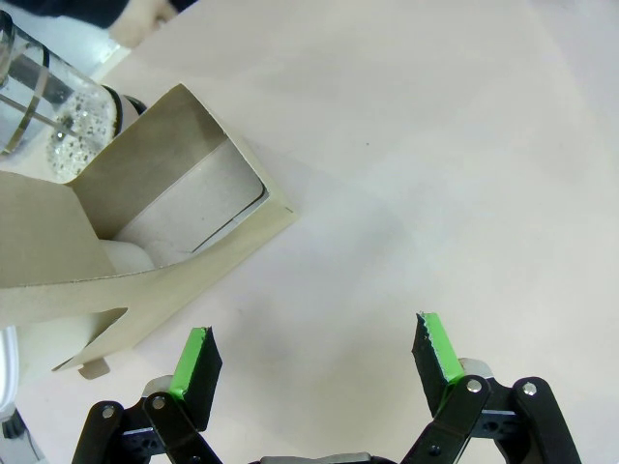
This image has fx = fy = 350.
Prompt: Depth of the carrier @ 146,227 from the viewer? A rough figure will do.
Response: 26cm

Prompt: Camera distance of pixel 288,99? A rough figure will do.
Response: 25cm

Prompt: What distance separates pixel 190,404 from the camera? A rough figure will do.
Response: 10cm

